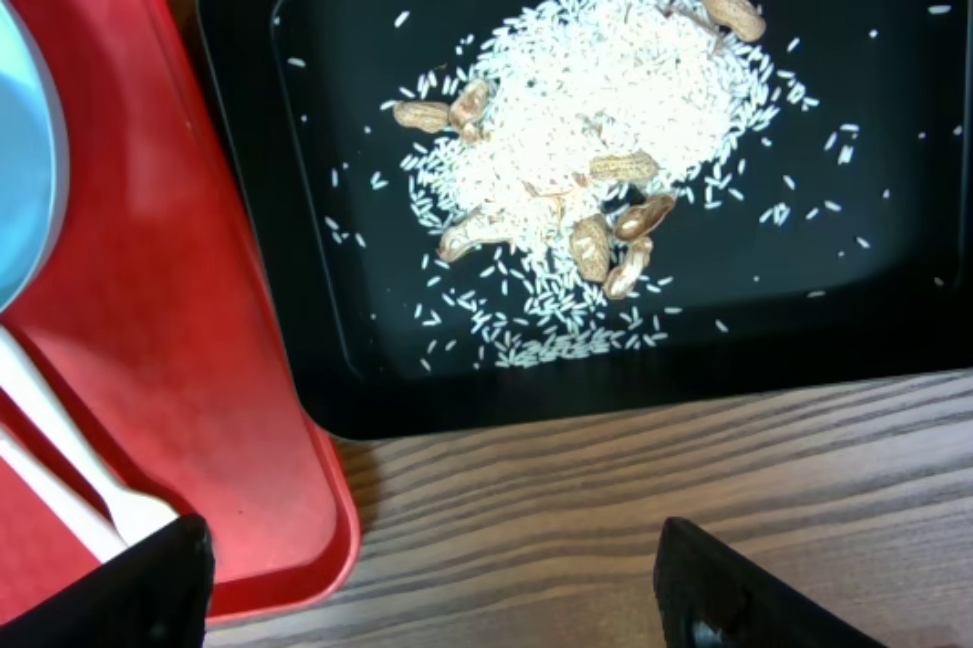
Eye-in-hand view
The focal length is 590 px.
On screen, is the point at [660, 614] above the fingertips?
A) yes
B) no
B
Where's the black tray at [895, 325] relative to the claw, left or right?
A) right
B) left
A
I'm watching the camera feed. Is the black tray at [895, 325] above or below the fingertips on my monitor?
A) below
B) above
B
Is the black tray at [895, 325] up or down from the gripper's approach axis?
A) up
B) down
B
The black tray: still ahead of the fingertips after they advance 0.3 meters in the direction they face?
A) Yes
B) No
B
